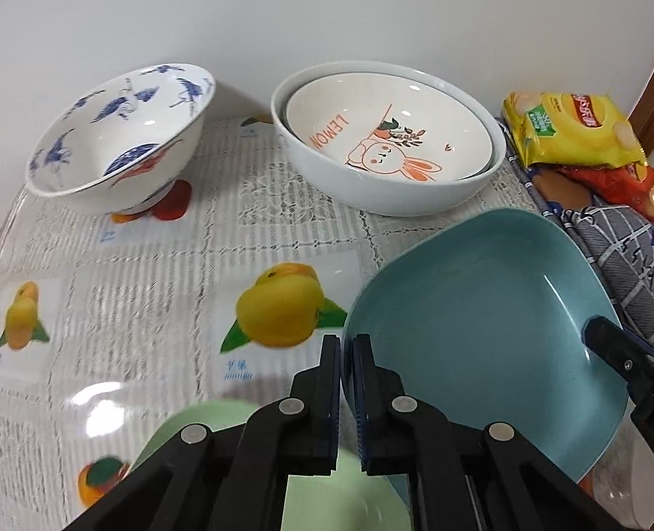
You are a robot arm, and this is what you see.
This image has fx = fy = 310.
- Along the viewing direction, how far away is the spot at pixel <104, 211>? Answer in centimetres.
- 18.9 centimeters
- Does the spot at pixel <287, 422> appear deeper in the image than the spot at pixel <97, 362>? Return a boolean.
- false
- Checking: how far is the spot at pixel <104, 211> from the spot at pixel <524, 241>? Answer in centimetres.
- 27.9 centimeters
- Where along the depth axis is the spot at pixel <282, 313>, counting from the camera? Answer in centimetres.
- 19.5 centimeters
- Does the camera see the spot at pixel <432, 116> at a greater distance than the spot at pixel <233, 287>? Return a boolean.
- true
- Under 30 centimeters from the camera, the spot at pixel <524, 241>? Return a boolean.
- true
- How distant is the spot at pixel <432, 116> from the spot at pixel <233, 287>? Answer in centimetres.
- 25.0 centimeters
